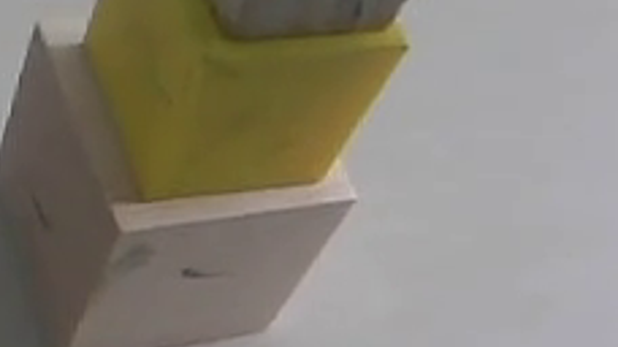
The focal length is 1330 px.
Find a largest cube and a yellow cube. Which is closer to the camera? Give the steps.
Largest cube: at (134, 272), depth ≈ 39.3 cm
Yellow cube: at (223, 115), depth ≈ 35.2 cm
Depths: 35.2 < 39.3
Closer to the camera: yellow cube
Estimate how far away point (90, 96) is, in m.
0.392
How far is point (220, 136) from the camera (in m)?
0.361
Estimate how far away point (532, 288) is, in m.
0.508
